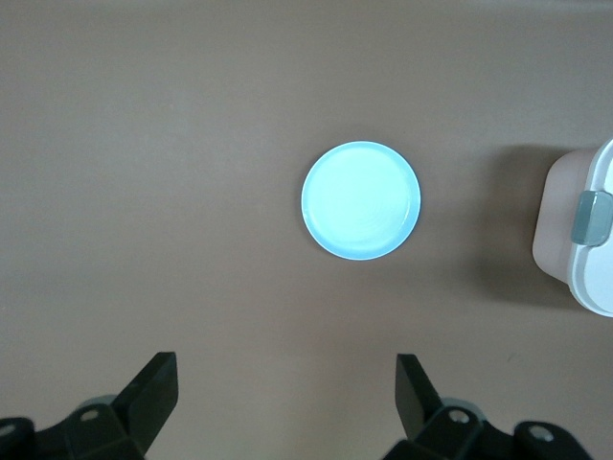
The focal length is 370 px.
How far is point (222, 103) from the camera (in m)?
0.58
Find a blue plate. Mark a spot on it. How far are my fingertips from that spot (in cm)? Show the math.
Where the fingertips would meet: pixel (286, 374), depth ≈ 16.4 cm
Blue plate: pixel (360, 191), depth ≈ 59.2 cm
Forward = object depth - fingertip depth = 59.2 - 16.4 = 42.8 cm
Right of the fingertips ≈ 9.2 cm
Down from the fingertips ≈ -13.1 cm
Straight-line distance = sqrt(forward^2 + right^2 + down^2) = sqrt(42.8^2 + 9.2^2 + (-13.1)^2) = 45.7 cm
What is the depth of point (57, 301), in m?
0.64
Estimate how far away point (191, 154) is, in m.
0.60
